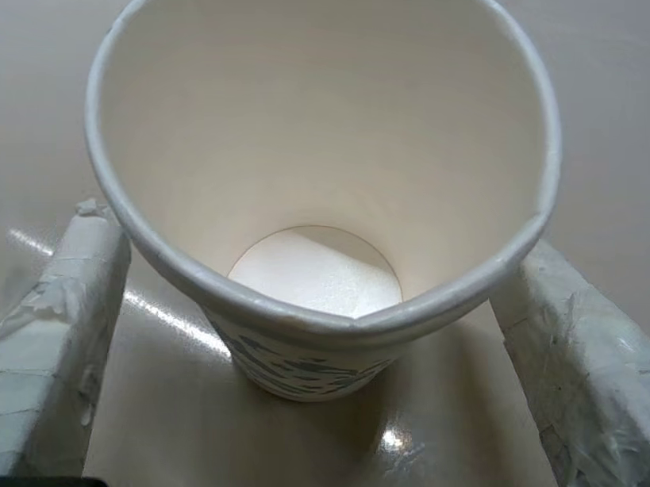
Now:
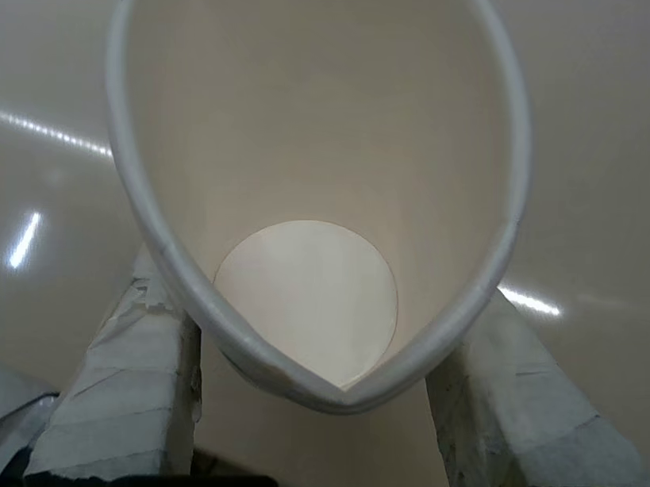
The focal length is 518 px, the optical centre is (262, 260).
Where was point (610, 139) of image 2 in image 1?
out of view
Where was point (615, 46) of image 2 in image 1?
out of view
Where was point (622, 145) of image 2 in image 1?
out of view
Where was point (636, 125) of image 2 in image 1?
out of view
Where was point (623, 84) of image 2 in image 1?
out of view
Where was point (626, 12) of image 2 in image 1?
out of view
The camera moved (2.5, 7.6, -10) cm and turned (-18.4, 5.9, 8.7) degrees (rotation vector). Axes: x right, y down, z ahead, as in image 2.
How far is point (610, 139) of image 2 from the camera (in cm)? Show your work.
Match in image 1: out of view, so can't triangulate
Depth ≈ 33.3 cm
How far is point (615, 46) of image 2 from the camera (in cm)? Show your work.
Match in image 1: out of view, so can't triangulate
Depth ≈ 33.6 cm
